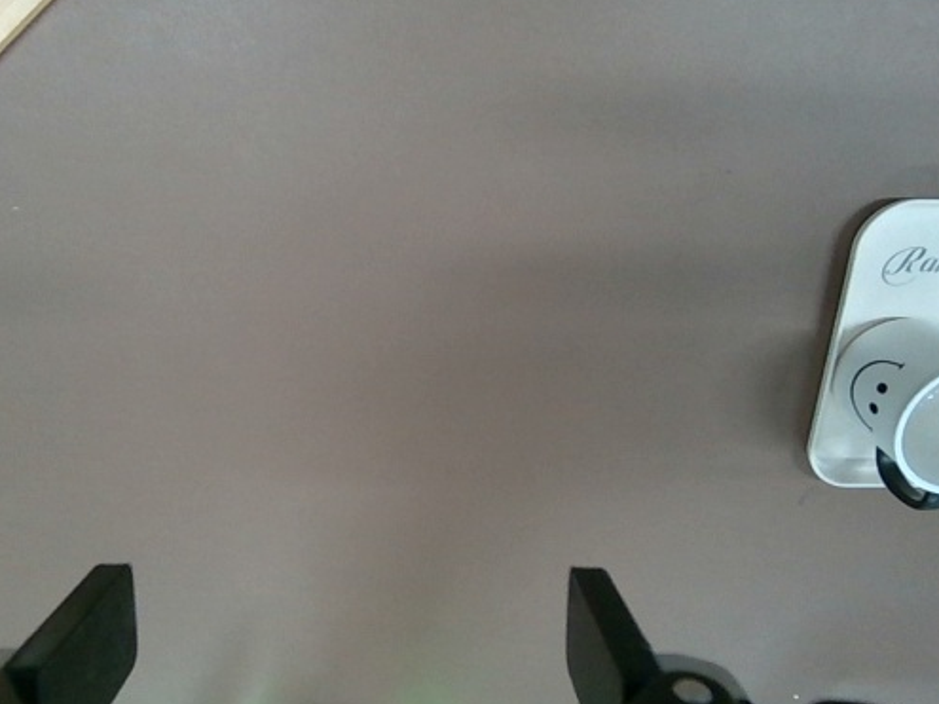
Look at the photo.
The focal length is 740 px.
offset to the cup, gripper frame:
33.1 cm right / 0.4 cm up / 29.0 cm forward.
